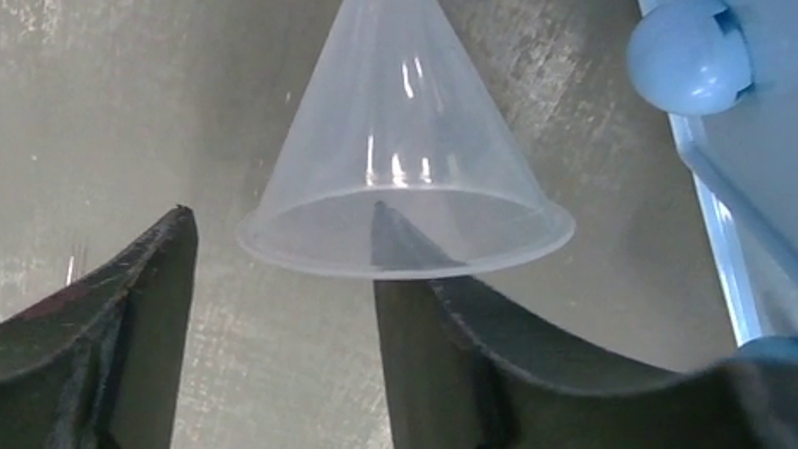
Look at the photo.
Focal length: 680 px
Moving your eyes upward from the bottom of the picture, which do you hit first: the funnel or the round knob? The funnel.
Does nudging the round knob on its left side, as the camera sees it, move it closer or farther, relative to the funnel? Farther.
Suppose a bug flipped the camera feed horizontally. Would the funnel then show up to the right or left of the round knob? Right.
